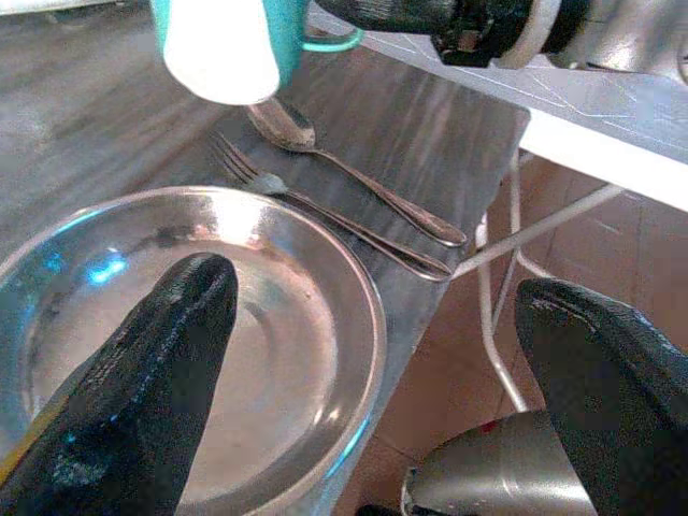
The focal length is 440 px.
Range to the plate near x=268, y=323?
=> I'd estimate 20.8 cm.
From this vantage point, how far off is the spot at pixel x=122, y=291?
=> The camera is 20.1 cm from the spot at pixel x=122, y=291.
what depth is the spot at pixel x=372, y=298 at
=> Depth: 20.8 cm.
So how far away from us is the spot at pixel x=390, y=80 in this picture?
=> Depth: 41.2 cm.
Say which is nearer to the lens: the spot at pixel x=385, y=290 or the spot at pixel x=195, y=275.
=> It's the spot at pixel x=195, y=275.
